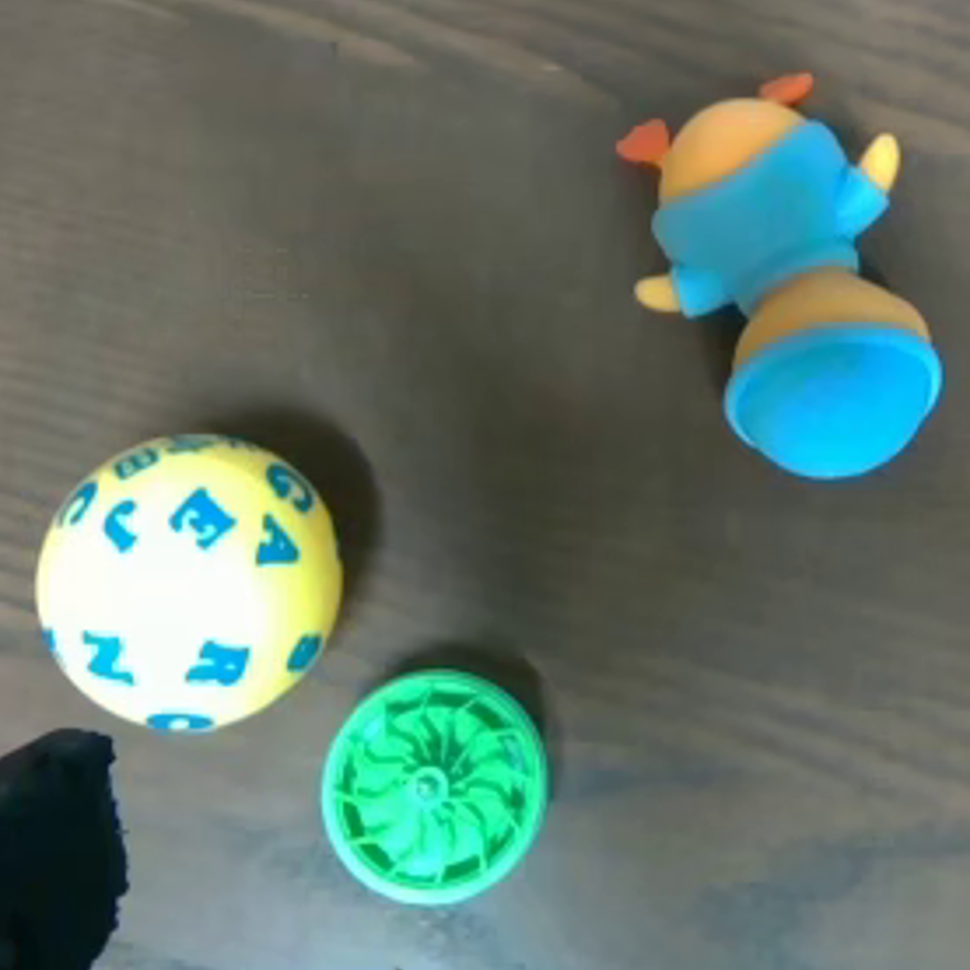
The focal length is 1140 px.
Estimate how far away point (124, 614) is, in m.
0.232
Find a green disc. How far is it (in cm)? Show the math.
Pixel: (432, 793)
Edges: (434, 670), (434, 901)
Size in pixels = 901 - 670 = 231 px
Real size ≈ 5.1 cm
Distance = focal length * real size / size in pixels = 1140 * 5.1 / 231 = 25.2 cm
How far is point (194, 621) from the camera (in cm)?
23.4
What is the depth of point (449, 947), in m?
0.274
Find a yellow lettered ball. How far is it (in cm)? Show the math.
Pixel: (190, 562)
Edges: (112, 464), (267, 697)
Size in pixels = sqrt((267 - 112)^2 + (697 - 464)^2) = 280 px
Real size ≈ 6.0 cm
Distance = focal length * real size / size in pixels = 1140 * 6.0 / 280 = 24.4 cm
